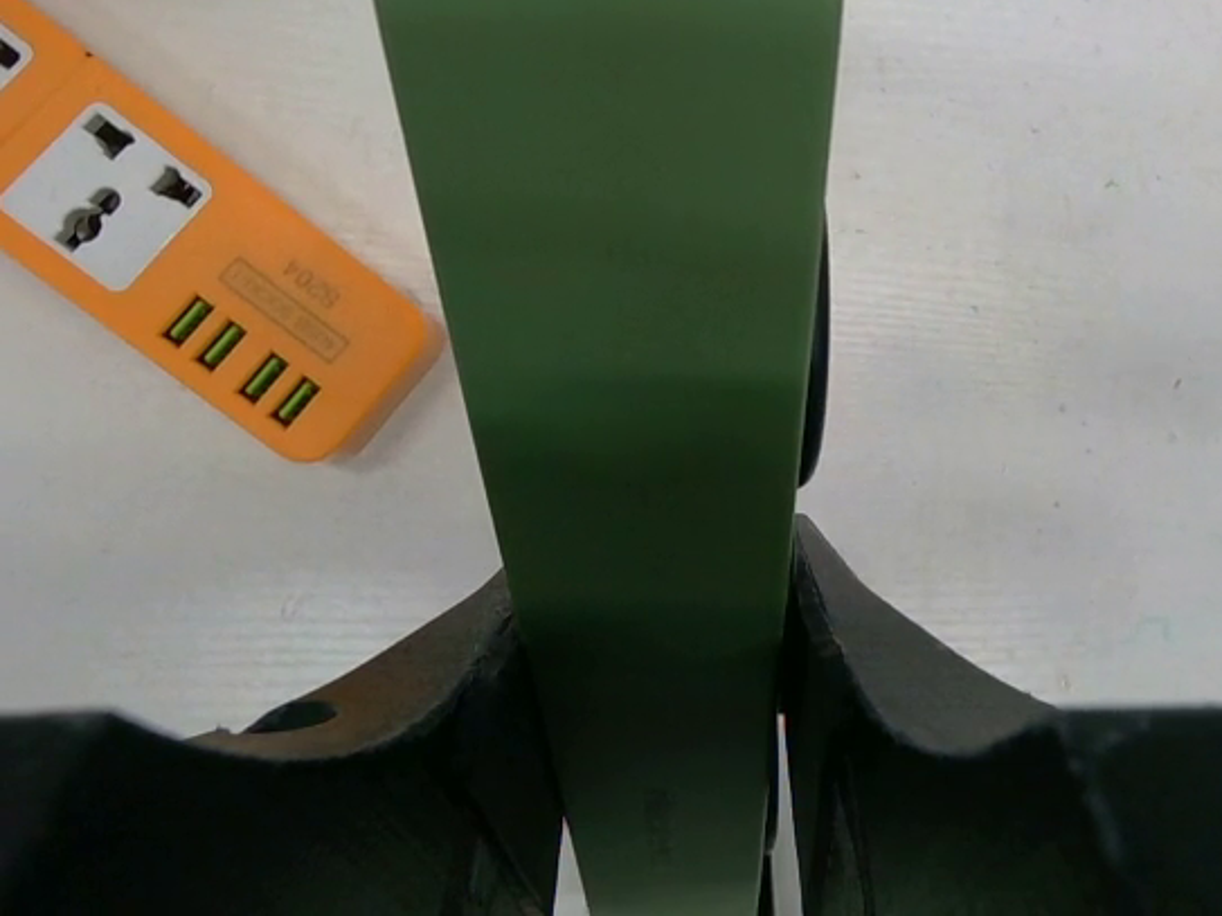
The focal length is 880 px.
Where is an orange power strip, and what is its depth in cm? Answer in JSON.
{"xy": [185, 264], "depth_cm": 20.8}
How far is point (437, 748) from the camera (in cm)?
6.8
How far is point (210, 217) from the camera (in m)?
0.210
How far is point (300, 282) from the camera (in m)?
0.213
